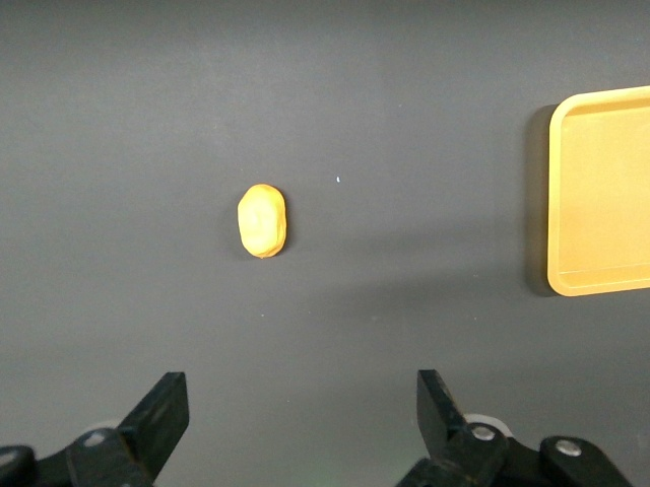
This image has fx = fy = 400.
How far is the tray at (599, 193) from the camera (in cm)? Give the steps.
Physical span ≈ 26.3 cm
Edge pixels: (598, 92), (598, 292)
Span in the image = 292 - 92 = 200 px
Depth = focal length * physical span / span in the image = 400 * 26.3 / 200 = 52.6 cm
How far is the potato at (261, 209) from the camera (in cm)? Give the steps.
Physical span ≈ 9.1 cm
Edge pixels: (260, 183), (265, 256)
Span in the image = sqrt((265 - 260)^2 + (256 - 183)^2) = 73 px
Depth = focal length * physical span / span in the image = 400 * 9.1 / 73 = 49.9 cm
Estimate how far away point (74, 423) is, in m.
0.594
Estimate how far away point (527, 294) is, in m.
0.558
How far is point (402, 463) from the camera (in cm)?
61.7
